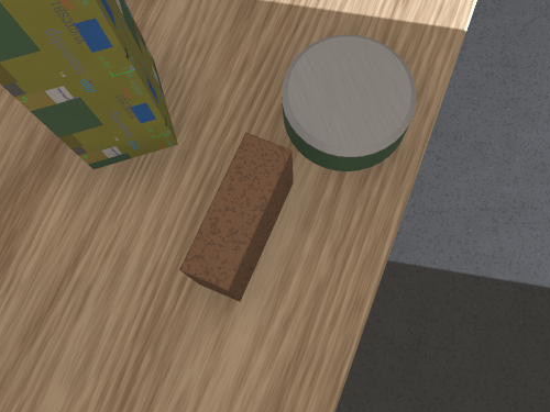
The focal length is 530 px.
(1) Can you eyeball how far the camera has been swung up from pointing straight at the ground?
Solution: 16°.
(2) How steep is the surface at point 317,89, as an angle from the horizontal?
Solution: 0°.
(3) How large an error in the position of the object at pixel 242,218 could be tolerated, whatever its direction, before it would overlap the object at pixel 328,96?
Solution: 1.8 cm.
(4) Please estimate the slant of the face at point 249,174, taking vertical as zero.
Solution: 90°.
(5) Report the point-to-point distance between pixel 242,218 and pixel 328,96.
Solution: 10.0 cm.
